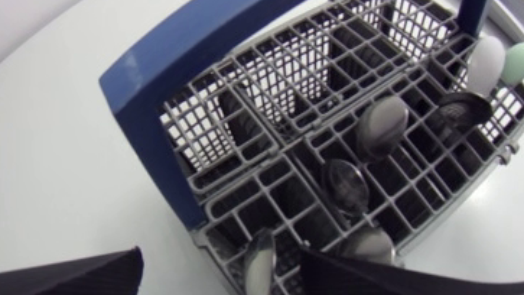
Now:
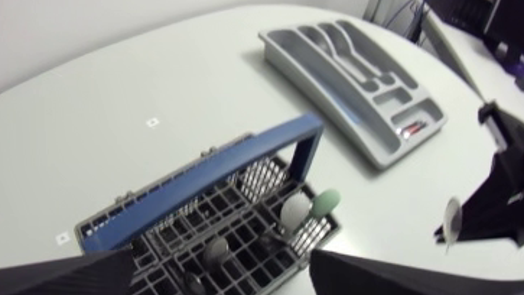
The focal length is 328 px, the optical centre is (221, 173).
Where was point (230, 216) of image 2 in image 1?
[389, 75]
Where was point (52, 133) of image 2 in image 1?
[129, 32]
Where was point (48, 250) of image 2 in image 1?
[123, 166]
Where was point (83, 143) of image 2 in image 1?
hidden
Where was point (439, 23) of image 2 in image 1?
out of view
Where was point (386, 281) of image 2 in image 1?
on the gripper
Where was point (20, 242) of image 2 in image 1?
[90, 160]
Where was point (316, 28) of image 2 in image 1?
out of view
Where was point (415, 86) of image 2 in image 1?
out of view
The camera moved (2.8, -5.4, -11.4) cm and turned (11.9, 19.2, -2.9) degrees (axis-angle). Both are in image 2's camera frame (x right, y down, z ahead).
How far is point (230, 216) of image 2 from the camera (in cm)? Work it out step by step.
Match in image 1: (389, 75)
Lens distortion: too large to triangulate
Estimated depth ~ 30.1 cm
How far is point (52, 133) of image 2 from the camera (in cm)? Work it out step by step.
Match in image 1: (129, 32)
Lens distortion: too large to triangulate
Estimated depth ~ 49.3 cm
